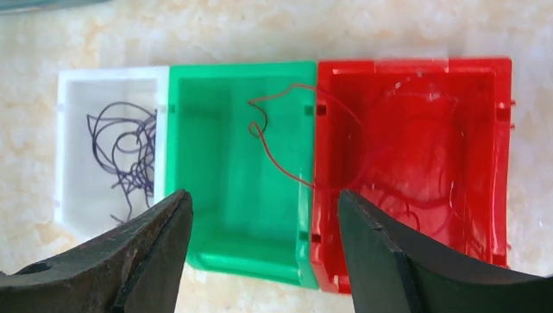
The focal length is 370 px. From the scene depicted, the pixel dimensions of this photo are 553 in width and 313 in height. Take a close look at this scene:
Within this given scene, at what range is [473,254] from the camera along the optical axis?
0.258 meters

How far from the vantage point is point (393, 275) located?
0.084m

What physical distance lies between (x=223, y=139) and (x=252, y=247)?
10.7 cm

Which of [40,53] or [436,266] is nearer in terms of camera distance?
[436,266]

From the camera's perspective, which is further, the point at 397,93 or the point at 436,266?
the point at 397,93

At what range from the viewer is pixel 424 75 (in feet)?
0.790

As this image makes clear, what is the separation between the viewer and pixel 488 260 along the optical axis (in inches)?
9.05

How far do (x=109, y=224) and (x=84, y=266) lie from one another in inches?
13.87

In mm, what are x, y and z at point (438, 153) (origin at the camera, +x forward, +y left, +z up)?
(306, -133, 3)

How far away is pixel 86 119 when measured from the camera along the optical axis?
1.165 ft

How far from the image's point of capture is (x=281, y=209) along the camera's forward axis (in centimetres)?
35.3

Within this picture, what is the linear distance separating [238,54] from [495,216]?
257 mm

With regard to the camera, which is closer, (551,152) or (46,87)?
(551,152)

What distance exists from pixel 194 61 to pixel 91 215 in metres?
0.186

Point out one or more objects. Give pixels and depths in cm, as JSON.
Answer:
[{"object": "red bin", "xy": [501, 157], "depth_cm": 22.4}]

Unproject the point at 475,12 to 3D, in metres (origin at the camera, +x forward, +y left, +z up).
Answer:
(0.293, -0.160, 0.116)

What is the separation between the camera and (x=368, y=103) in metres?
0.319

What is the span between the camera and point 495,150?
22.5 centimetres
